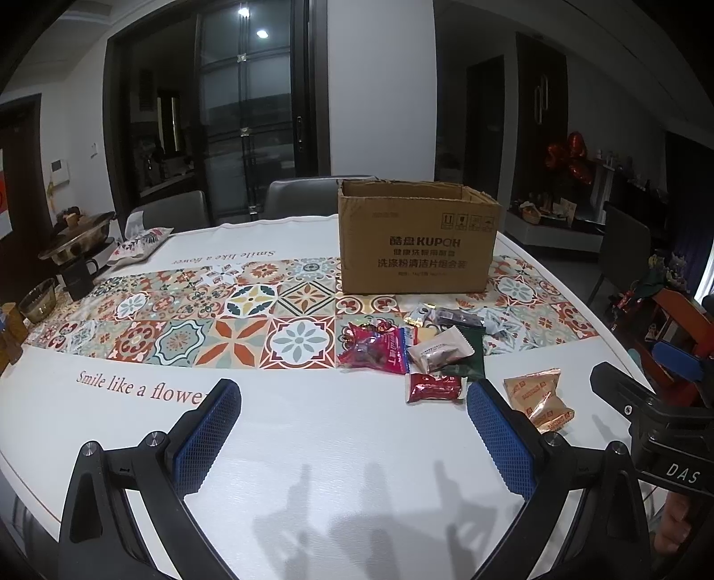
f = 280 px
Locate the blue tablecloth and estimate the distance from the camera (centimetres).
I don't see the blue tablecloth anywhere in the frame.

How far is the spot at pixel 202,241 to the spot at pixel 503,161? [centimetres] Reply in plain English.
Somewhere around 282.4 centimeters.

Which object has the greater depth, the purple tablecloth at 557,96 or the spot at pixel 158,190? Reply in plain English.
This image doesn't seem to have a purple tablecloth in it.

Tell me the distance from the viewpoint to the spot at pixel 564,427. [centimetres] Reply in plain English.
20.6 centimeters, roughly.

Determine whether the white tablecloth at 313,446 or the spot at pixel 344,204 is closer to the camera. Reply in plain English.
Pretty sure it's the white tablecloth at 313,446.

